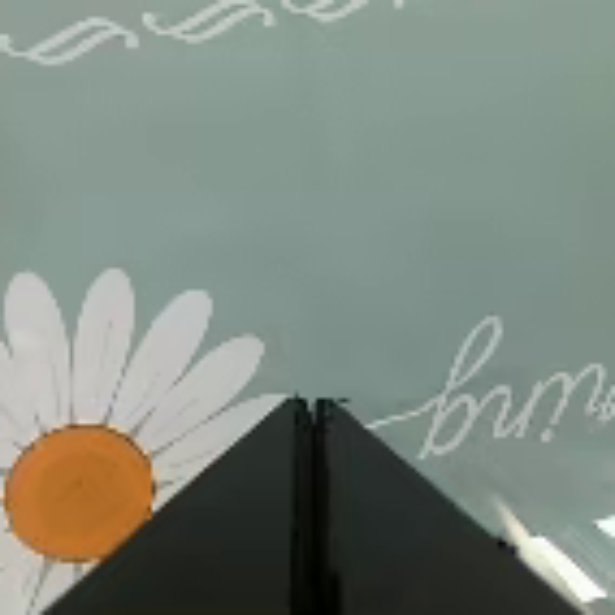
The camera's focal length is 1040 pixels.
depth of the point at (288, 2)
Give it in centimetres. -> 26 cm
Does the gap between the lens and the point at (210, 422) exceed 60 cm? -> no
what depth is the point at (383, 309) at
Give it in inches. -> 11 in
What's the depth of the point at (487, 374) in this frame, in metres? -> 0.29 m
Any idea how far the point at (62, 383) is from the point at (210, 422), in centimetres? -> 4 cm
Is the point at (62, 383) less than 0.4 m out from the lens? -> yes
